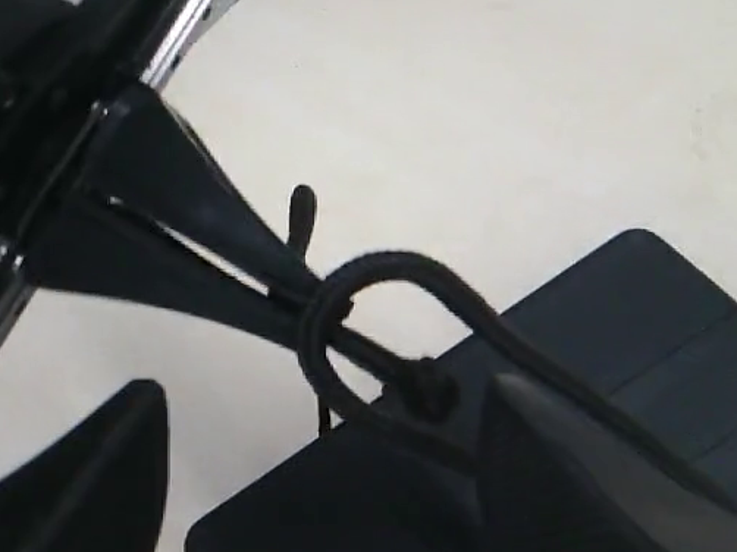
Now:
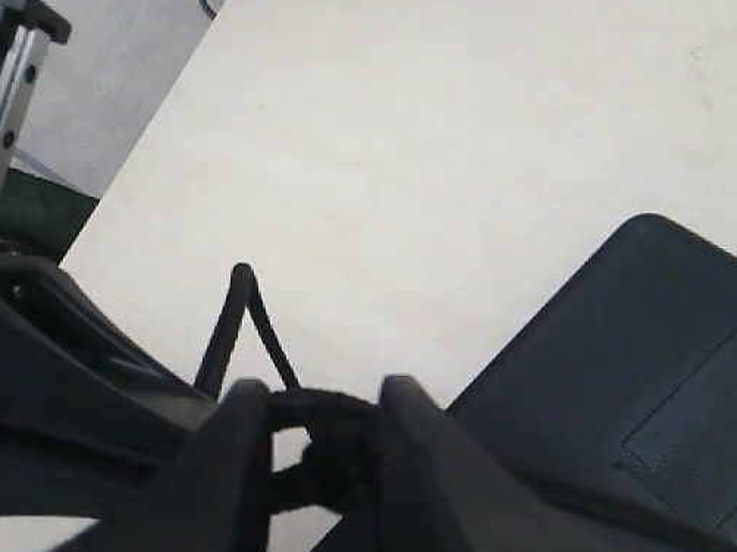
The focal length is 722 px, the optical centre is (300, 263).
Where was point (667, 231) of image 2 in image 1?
[657, 247]
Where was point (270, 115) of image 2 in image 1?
[301, 82]
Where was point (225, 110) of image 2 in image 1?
[257, 69]
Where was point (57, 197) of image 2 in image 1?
hidden
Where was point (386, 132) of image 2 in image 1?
[411, 121]
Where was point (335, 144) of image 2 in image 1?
[360, 122]
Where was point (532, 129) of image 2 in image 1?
[545, 146]
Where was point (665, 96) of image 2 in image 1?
[667, 142]
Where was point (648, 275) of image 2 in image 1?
[635, 279]
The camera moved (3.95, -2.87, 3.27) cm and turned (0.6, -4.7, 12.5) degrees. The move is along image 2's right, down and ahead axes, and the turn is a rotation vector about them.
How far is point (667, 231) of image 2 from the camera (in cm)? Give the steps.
In image 1: (657, 247)
Lens distortion: small
Without the rotation = (657, 247) rotated by (-0.6, 4.7, -12.5) degrees = (721, 167)
Disparity in y = 167 − 231 = -64 px
Pixels from centre = 167 − 263 = -96 px
Depth = (focal length × move down − pixels from centre × move ahead) ÷ disparity = (722 × (-2.87) − (-96) × 3.27) ÷ (-64) = (-2072.14 − (-313.92)) ÷ (-64) = -1758.22 ÷ (-64) = 27.5 cm
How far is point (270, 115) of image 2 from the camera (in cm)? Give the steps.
In image 1: (301, 82)
Lens distortion: small
Without the rotation = (301, 82) rotated by (-0.6, 4.7, -12.5) degrees = (321, 87)
Disparity in x = 321 − 270 = 51 px
Pixels from centre = 321 − 300 = 21 px
Depth = (focal length × move right − pixels from centre × move ahead) ÷ disparity = (722 × 3.95 − 21 × 3.27) ÷ 51 = (2851.9 − 68.67) ÷ 51 = 2783.23 ÷ 51 = 54.6 cm
